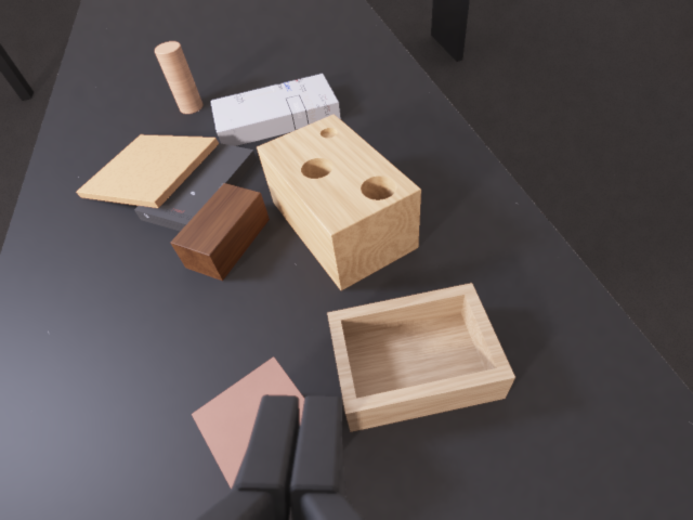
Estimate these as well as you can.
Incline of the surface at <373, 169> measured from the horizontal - 0 deg
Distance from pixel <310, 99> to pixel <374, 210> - 9.9 in
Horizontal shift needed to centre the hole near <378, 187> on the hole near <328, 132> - 3.4 in
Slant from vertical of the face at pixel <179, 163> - 81 deg
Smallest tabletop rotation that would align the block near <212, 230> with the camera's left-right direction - 65 deg
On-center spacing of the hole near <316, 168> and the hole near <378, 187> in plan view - 2.3 in
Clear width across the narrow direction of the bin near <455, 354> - 2.3 in
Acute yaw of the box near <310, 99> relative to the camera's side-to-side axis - 17 deg
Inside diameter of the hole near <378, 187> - 1.1 in
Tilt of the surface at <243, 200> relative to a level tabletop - 0 deg
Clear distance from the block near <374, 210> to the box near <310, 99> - 3.6 in
